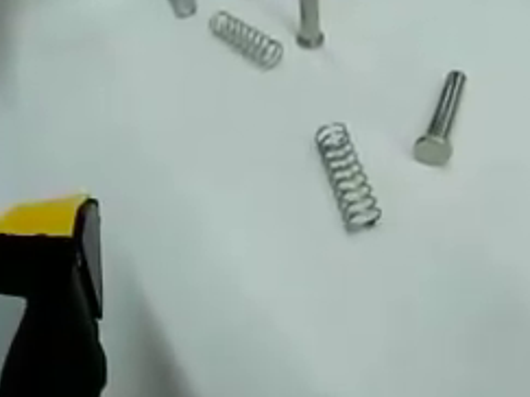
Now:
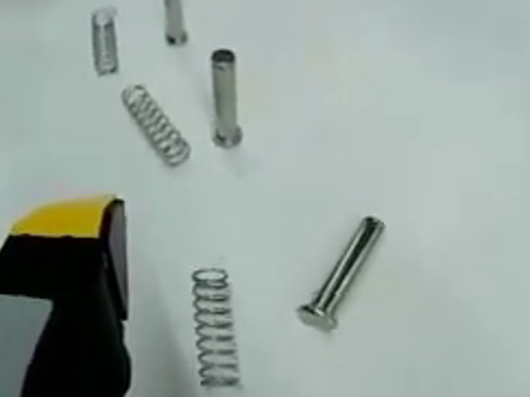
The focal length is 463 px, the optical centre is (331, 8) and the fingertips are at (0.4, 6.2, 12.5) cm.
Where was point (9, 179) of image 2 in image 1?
[110, 114]
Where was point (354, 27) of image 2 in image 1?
out of view
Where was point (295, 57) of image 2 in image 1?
out of view
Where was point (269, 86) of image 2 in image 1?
[335, 4]
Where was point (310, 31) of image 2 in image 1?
out of view
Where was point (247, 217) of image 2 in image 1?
[347, 90]
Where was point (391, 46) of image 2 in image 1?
out of view
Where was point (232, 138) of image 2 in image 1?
[316, 40]
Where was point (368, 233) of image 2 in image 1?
[455, 80]
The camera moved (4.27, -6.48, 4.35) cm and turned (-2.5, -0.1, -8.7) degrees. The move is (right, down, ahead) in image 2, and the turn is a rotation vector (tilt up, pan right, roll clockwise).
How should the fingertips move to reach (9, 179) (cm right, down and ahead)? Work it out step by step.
Same point in image 1: (110, 114)
Lens distortion: too large to triangulate
Depth by eye: about 18.9 cm
Right of the camera: about -17.0 cm
Down from the camera: about 9.1 cm
From the fingertips = (right, down, depth) - fingertips = (-17.0, 9.1, 18.9) - (0.4, 6.2, 12.5) = (-17.4, 2.9, 6.4) cm
If I closed now, would that point be between the fingertips? no
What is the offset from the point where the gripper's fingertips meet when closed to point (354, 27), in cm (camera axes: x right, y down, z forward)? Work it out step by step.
Same point in image 1: out of view, so can't triangulate
Depth by eye: about 33.9 cm
Right of the camera = (x - centre x) * depth / focal length = (354 - 331) * 33.9 / 463 = 1.7 cm
Down from the camera = (y - centre y) * depth / focal length = (27 - 8) * 33.9 / 463 = 1.4 cm
From the fingertips = (right, down, depth) - fingertips = (1.7, 1.4, 33.9) - (0.4, 6.2, 12.5) = (1.3, -4.8, 21.4) cm
If I closed now, would that point be between the fingertips? no
